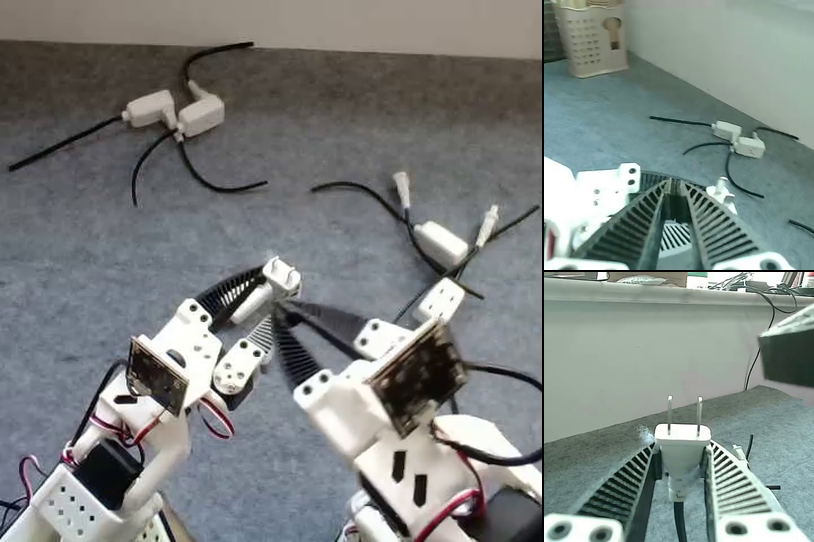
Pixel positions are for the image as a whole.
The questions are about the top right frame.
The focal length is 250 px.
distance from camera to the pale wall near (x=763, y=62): 55 centimetres
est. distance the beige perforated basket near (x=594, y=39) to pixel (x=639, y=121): 27 centimetres
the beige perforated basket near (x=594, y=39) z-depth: 66 centimetres
